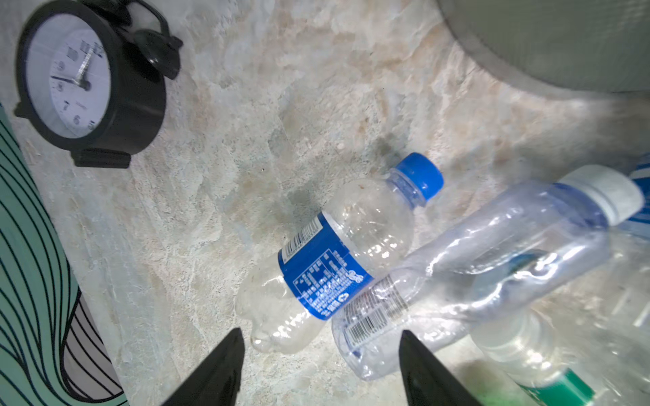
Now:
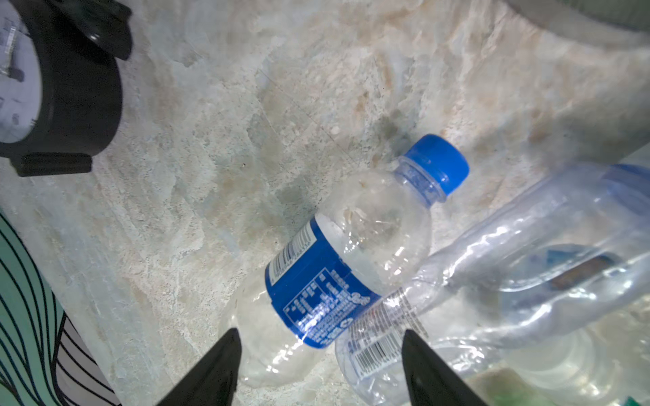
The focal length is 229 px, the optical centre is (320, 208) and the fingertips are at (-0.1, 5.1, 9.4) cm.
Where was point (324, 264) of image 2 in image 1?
[328, 246]
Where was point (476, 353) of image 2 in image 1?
[446, 326]
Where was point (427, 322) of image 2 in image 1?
[408, 299]
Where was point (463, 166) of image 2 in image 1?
[439, 178]
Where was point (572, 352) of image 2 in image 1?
[522, 329]
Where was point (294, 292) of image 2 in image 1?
[303, 268]
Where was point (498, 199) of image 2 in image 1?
[470, 208]
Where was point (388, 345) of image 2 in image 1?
[376, 318]
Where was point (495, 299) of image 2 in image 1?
[460, 280]
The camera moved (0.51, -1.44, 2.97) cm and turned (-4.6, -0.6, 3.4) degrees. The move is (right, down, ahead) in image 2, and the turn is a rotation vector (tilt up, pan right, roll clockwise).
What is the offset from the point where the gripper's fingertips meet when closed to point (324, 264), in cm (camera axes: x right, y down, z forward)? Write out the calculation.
Match in image 1: (328, 246)
Lens distortion: small
Without the rotation = (328, 246) rotated by (4.6, 0.6, -3.4) degrees = (332, 227)
Parallax in y = 227 − 264 = -37 px
Pixels from centre = 227 − 208 = 19 px
Depth = (focal length × move down − pixels from centre × move ahead) ÷ parallax = (229 × (-1.44) − 19 × 2.97) ÷ (-37) = (-329.76 − 56.43) ÷ (-37) = -386.19 ÷ (-37) = 10.4 cm
Right of the camera = (x − centre x) × depth ÷ focal length = (324 − 320) × 10.4 ÷ 229 = 0.2 cm
Down from the camera = (y − centre y) × depth ÷ focal length = (264 − 208) × 10.4 ÷ 229 = 2.5 cm
From the fingertips = (right, down, depth) − fingertips = (0.2, 2.5, 10.4) − (-0.1, 5.1, 9.4) = (0.3, -2.6, 1.0) cm
Between the fingers? no
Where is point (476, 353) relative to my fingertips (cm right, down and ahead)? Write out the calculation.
Match in image 1: (446, 326)
Lens distortion: small
Without the rotation = (446, 326) rotated by (4.6, 0.6, -3.4) degrees = (451, 297)
Parallax in y = 297 − 353 = -56 px
Pixels from centre = 297 − 208 = 89 px
Depth = (focal length × move down − pixels from centre × move ahead) ÷ parallax = (229 × (-1.44) − 89 × 2.97) ÷ (-56) = (-329.76 − 264.33) ÷ (-56) = -594.09 ÷ (-56) = 10.6 cm
Right of the camera ≈ 7.3 cm
Down from the camera ≈ 6.3 cm
From the fingertips = (right, down, depth) − fingertips = (7.3, 6.3, 10.6) − (-0.1, 5.1, 9.4) = (7.4, 1.2, 1.2) cm
Between the fingers? no
